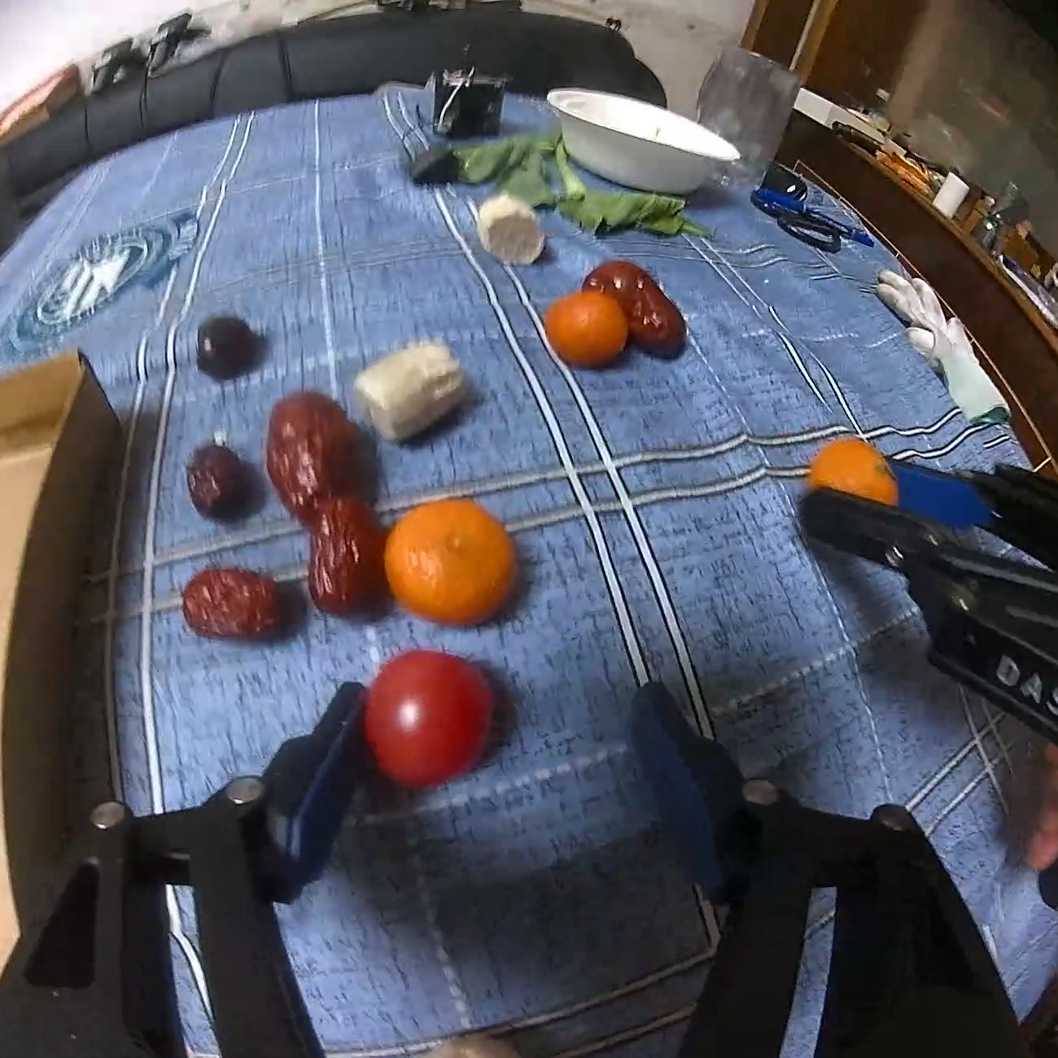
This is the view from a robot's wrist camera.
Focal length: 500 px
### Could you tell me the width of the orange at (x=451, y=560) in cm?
approx. 3.2 cm

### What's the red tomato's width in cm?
approx. 2.7 cm

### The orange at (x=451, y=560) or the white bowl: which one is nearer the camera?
the orange

